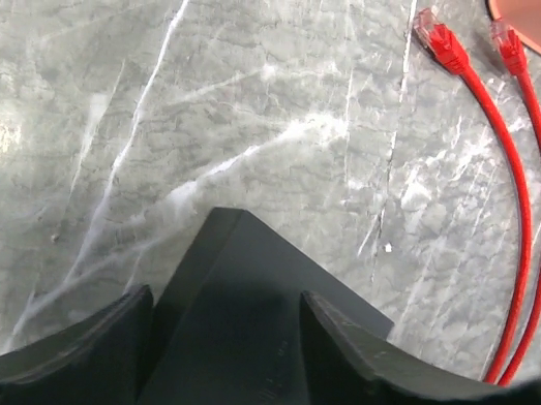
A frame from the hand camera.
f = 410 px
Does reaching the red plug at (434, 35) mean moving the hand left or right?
right
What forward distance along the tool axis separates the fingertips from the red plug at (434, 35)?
around 139 mm
